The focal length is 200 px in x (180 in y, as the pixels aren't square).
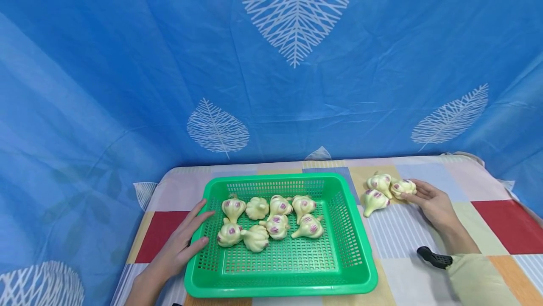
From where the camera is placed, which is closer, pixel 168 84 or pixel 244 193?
pixel 168 84

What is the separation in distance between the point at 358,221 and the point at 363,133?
0.287 meters

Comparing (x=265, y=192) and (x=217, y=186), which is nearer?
(x=217, y=186)

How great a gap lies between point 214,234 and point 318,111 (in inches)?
16.18

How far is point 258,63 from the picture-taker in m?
0.379

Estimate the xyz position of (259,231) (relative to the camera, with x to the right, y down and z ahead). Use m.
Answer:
(-0.023, 0.202, 0.461)

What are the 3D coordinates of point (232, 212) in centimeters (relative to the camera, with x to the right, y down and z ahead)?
(-9.5, 16.7, 50.3)

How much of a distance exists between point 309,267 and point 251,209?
19.4cm

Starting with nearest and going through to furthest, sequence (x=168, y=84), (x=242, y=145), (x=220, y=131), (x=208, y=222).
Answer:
(x=168, y=84) < (x=208, y=222) < (x=220, y=131) < (x=242, y=145)

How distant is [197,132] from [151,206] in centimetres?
28.0

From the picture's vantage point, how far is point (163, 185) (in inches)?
24.39

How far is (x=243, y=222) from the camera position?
20.76 inches

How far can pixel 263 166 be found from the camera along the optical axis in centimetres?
64.0

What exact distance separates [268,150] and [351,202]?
294 mm

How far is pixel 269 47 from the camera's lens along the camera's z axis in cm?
35.2

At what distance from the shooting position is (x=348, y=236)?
430 millimetres

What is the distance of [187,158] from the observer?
2.153 feet

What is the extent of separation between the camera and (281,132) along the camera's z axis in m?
0.553

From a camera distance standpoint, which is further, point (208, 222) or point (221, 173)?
point (221, 173)

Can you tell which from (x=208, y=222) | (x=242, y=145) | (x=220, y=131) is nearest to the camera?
(x=208, y=222)

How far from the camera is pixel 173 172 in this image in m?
0.653

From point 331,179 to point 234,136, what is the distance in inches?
11.47

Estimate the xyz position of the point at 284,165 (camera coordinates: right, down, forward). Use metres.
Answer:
(0.048, 0.044, 0.648)
